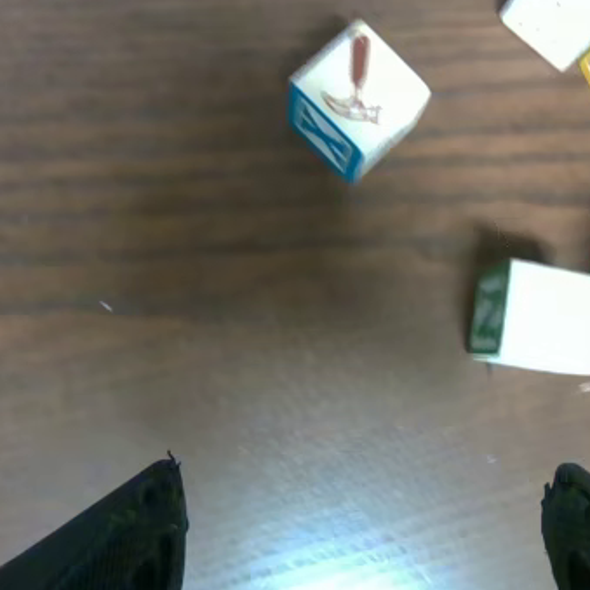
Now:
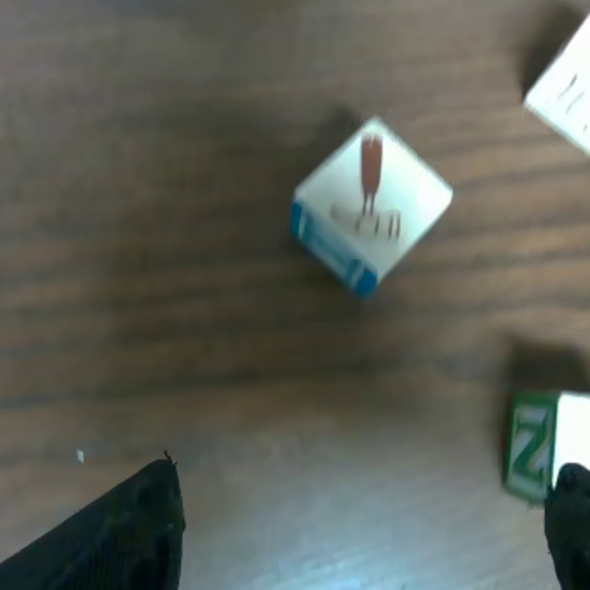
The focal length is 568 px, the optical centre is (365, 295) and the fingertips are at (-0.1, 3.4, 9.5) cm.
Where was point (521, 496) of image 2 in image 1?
[480, 360]
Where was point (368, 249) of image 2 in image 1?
[356, 135]
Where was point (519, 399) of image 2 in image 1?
[482, 276]
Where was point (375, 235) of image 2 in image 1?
[363, 123]
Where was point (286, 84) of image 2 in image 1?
out of view
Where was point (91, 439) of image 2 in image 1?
[113, 295]
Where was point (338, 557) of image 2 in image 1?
[322, 402]
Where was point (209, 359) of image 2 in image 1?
[216, 231]
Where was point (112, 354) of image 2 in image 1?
[130, 222]
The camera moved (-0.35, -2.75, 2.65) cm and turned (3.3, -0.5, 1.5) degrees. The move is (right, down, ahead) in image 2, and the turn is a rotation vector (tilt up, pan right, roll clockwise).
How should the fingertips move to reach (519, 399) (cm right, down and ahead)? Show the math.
Same point in image 1: (482, 276)
Lens distortion: small
Corrected for the turn = (482, 276) rotated by (-3.3, 0.5, -1.5) degrees = (487, 306)
Parallax in y = 306 - 399 = -93 px
Pixels from centre = 306 - 295 = 11 px
Depth = (focal length × move down - pixels from centre × move ahead) / parallax = (568 × (-2.75) - 11 × 2.65) / (-93) = (-1562 - 29.15) / (-93) = -1591.15 / (-93) = 17.1 cm
Right of the camera = (x - centre x) × depth / focal length = (519 - 365) × 17.1 / 568 = 4.6 cm
Down from the camera = (y - centre y) × depth / focal length = (399 - 295) × 17.1 / 568 = 3.1 cm
Offset = (right, down, depth) - fingertips = (4.6, 3.1, 17.1) - (-0.1, 3.4, 9.5) = (4.7, -0.3, 7.6) cm
Between the fingers? no
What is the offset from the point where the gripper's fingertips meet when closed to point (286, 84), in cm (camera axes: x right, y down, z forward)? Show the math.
Same point in image 1: out of view, so can't triangulate
Depth ≈ 18.0 cm
Right of the camera = (x - centre x) × depth / focal length = (286 - 365) × 18.0 / 568 = -2.5 cm
Down from the camera = (y - centre y) × depth / focal length = (84 - 295) × 18.0 / 568 = -6.7 cm
Offset = (right, down, depth) - fingertips = (-2.5, -6.7, 18.0) - (-0.1, 3.4, 9.5) = (-2.4, -10.1, 8.5) cm
Between the fingers? no
